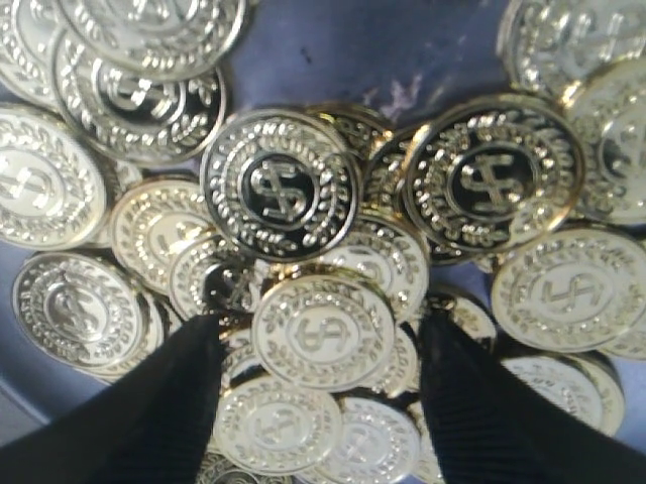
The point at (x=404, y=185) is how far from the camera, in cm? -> 10.3 centimeters
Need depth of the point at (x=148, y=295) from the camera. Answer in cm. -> 12.4 centimeters
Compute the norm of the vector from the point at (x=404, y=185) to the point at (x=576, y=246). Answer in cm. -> 3.9 centimeters
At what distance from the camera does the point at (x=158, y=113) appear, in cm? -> 10.1 centimeters
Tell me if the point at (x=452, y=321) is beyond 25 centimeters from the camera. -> nope
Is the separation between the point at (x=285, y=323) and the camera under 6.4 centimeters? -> nope
